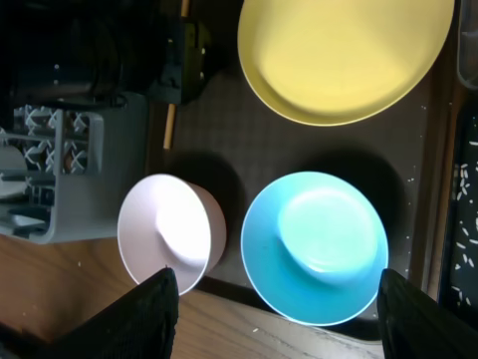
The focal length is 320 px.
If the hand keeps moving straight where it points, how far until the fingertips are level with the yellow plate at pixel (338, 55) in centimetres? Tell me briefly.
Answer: That'd be 23.6 centimeters.
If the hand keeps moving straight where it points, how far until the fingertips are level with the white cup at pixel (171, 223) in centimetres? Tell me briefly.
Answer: That'd be 23.6 centimeters.
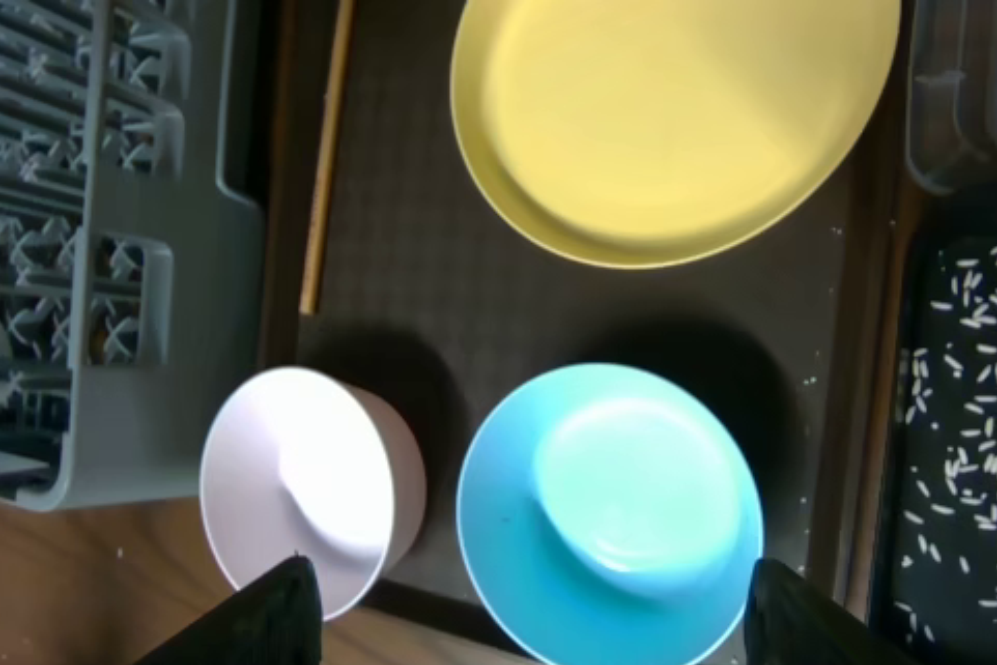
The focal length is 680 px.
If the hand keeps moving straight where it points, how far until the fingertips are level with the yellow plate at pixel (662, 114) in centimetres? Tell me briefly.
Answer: That'd be 23.7 centimeters.
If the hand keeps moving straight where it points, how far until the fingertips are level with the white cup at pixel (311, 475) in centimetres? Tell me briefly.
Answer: That'd be 23.5 centimeters.
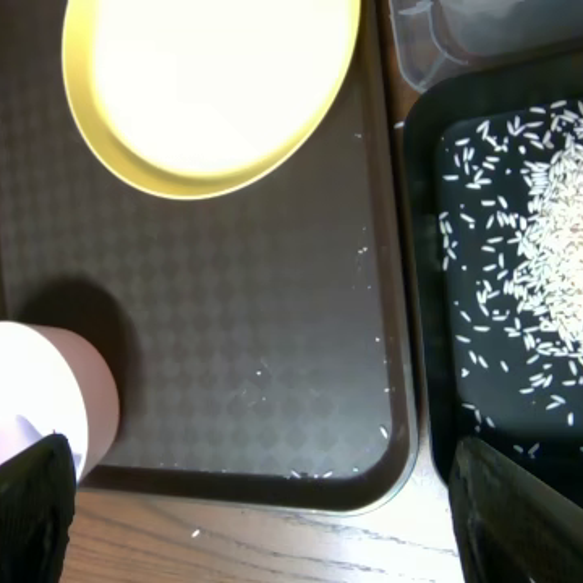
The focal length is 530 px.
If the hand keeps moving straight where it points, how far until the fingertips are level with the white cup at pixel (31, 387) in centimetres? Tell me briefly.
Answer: That'd be 23.4 centimeters.
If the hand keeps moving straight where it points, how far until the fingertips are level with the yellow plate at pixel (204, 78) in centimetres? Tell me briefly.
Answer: That'd be 25.4 centimeters.
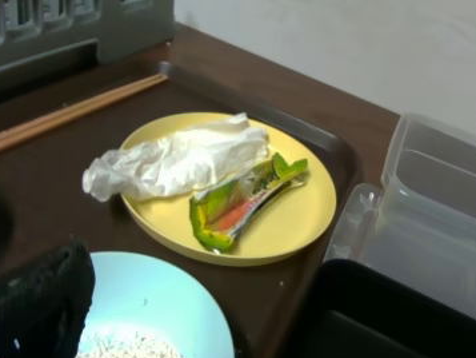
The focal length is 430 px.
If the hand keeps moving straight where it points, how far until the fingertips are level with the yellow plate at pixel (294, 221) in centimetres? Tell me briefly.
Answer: That'd be 21.8 centimeters.
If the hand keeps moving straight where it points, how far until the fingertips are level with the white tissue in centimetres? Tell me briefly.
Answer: That'd be 24.5 centimeters.
